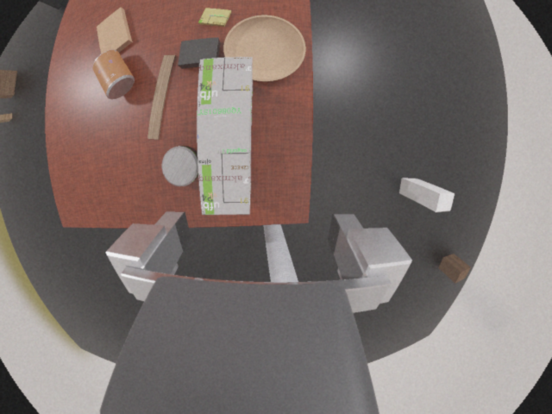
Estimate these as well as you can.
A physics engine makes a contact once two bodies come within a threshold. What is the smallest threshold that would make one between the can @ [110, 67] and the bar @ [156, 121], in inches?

2.3

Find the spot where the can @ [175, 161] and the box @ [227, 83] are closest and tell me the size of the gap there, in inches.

1.4

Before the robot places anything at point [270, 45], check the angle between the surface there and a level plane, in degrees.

0

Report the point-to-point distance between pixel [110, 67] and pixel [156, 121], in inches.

7.0

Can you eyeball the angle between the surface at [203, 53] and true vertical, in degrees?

90

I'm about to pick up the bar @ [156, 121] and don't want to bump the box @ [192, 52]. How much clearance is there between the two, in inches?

0.7

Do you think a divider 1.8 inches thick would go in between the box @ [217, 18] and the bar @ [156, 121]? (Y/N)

Y

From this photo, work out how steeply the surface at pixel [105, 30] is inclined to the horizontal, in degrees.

0

